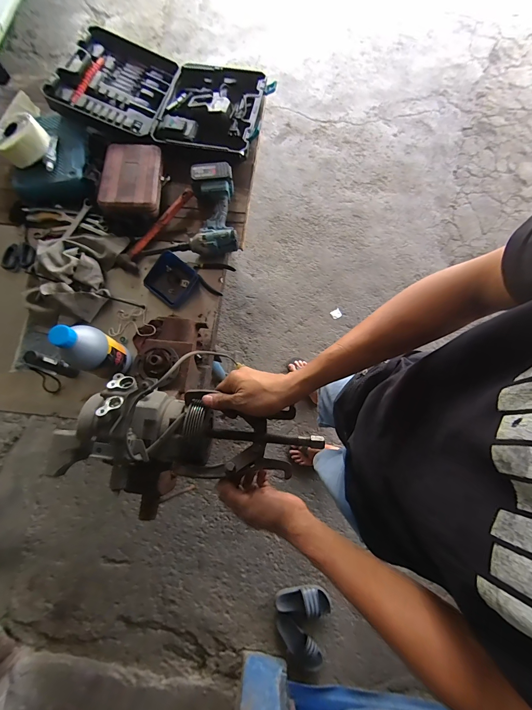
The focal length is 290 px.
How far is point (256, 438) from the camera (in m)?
0.409
